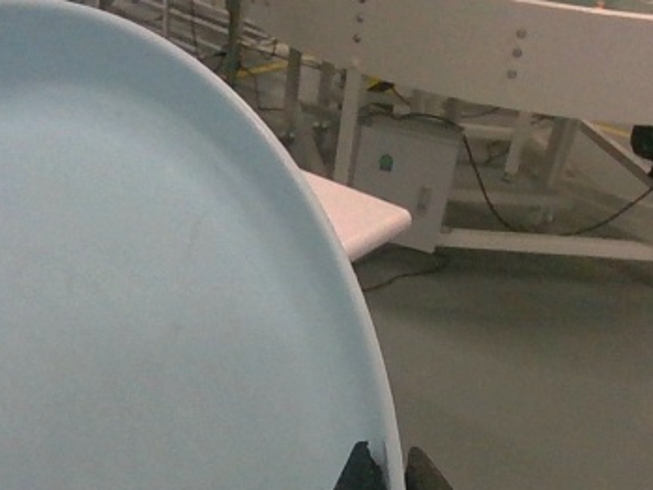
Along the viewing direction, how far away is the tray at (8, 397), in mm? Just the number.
130
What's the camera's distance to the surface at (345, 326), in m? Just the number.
0.097
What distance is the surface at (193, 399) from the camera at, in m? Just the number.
0.118
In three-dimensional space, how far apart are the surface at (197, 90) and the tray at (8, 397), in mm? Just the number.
63
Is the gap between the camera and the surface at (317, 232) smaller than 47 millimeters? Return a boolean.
false
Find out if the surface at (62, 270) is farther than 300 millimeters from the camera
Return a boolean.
false
